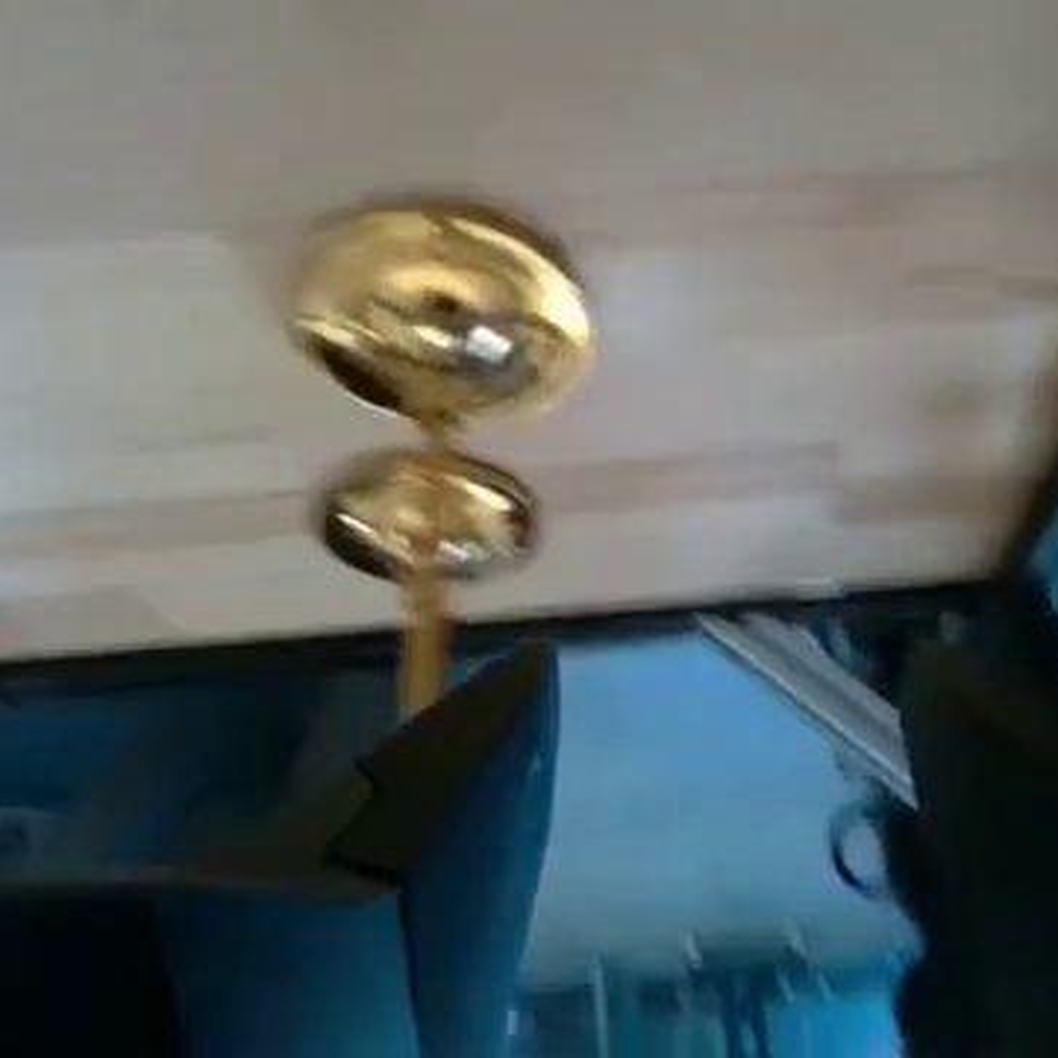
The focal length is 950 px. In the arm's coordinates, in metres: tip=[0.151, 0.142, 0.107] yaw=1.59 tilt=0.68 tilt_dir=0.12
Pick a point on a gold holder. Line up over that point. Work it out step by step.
Gold holder: pixel (436, 310)
Spot straight below the gripper: (661, 52)
Gap right in the image ≈ -0.051 m
Gap up in the image ≈ -0.057 m
Image right, in the arm's axes = (cos(yaw), sin(yaw)) = (cos(1.59), sin(1.59)) = (-0.019, 1.000)
Image up, in the arm's axes = (-sin(yaw), cos(yaw)) = (-1.000, -0.019)
Move = gap right * image right + gap up * image up = -0.051 * (-0.019, 1.000) + (-0.057) * (-1.000, -0.019) = (0.058, -0.050) m
Target = tip + move = (0.151, 0.142) + (0.058, -0.050) = (0.209, 0.092) m
Distance to move = sqrt(0.058^2 + (-0.050)^2) = 0.077 m
Lined up before moving (within 0.02 m)? 0.077 >= 0.02, so no
